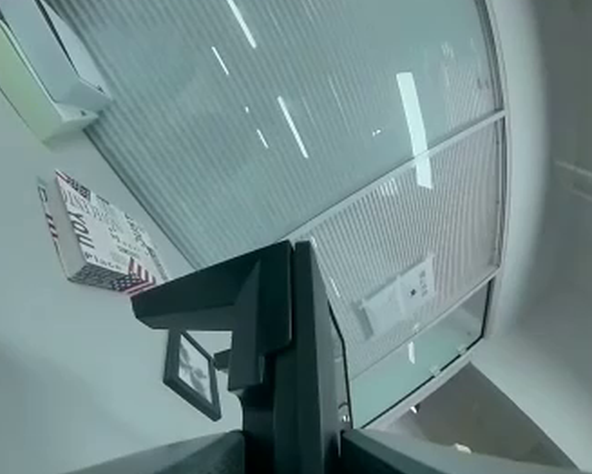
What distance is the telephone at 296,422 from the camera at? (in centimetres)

Looks like 8.6 centimetres.

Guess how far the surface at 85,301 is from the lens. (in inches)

Somewhere near 10.4 inches.

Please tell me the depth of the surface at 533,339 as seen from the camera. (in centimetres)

Roughly 215.6 centimetres from the viewpoint.

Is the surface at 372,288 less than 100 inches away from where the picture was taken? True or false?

true

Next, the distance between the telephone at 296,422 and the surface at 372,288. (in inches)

Around 49.7 inches, point to point.

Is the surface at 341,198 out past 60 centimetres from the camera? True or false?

true

